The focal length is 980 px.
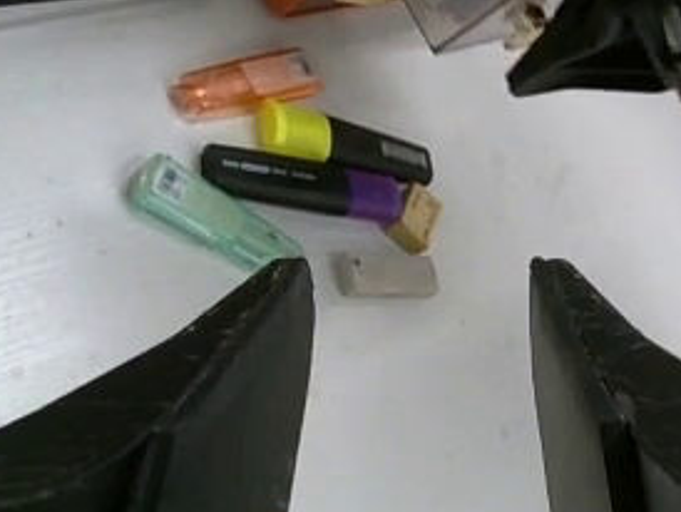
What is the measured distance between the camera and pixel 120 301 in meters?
0.400

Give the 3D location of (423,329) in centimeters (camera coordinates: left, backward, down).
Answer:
(-4.3, -49.6, 3.7)

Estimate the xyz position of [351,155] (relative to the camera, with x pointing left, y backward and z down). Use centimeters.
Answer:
(-0.6, -49.2, -5.1)

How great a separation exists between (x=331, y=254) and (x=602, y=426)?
1.305 ft

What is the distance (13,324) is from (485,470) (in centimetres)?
23.5

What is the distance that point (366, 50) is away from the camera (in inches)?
21.84

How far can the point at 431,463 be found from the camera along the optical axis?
46.4cm

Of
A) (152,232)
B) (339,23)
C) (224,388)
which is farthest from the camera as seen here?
(339,23)

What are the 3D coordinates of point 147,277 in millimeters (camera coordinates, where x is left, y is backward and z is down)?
(78, -412, 8)

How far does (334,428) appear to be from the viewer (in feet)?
1.441

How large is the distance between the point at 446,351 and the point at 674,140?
352mm

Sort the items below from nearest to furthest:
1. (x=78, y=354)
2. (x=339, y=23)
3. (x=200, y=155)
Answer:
1. (x=78, y=354)
2. (x=200, y=155)
3. (x=339, y=23)

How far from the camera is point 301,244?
46.9 cm

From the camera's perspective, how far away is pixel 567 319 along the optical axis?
0.362 feet

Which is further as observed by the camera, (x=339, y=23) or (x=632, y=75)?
(x=339, y=23)

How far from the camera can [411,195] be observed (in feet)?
1.679

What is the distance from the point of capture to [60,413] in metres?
0.092

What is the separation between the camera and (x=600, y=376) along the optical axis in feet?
0.304

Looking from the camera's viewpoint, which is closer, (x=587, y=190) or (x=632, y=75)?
(x=632, y=75)

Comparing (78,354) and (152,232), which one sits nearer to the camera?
(78,354)

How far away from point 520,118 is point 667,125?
0.622 ft

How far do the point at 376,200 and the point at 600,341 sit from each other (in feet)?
1.273
